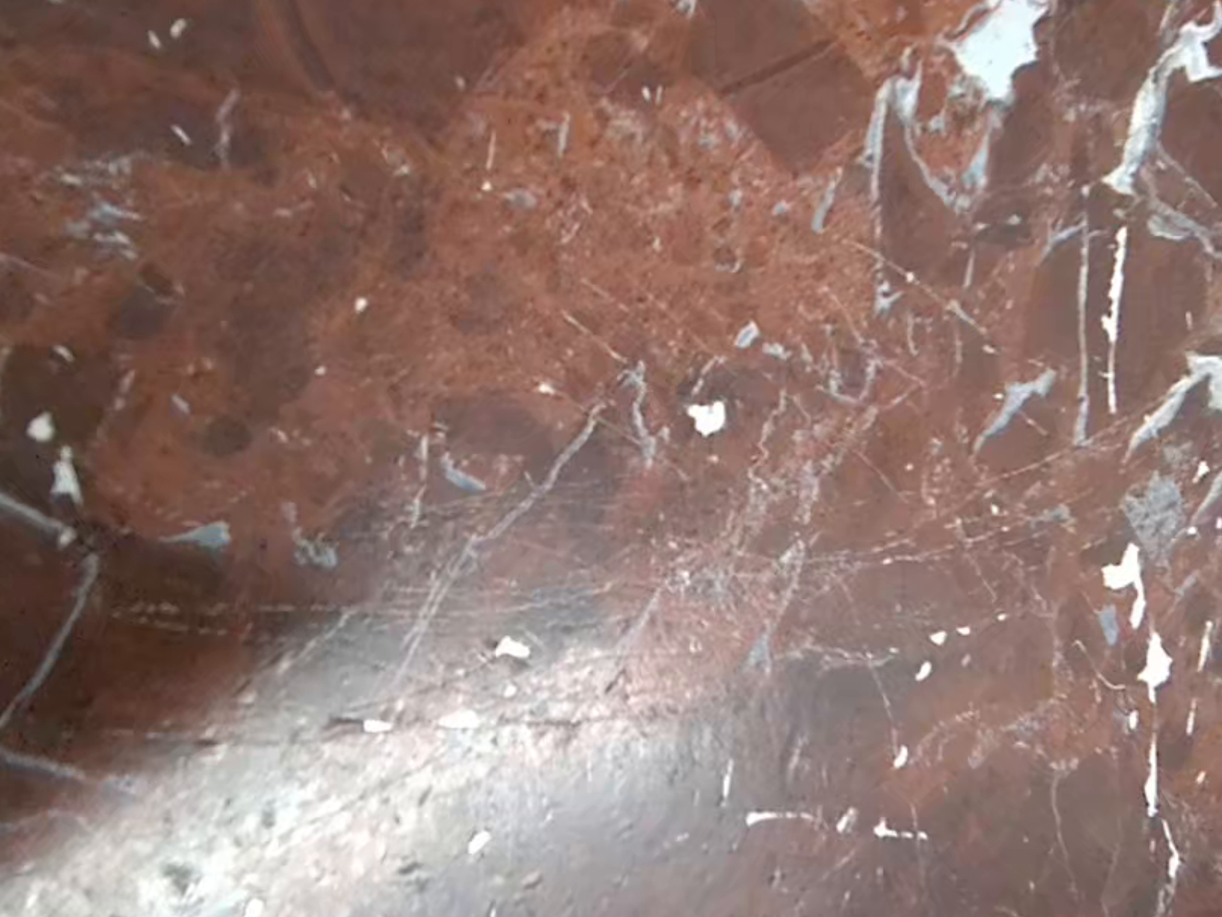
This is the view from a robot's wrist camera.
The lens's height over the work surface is 0.120m.
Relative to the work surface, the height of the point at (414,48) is 0.000m.
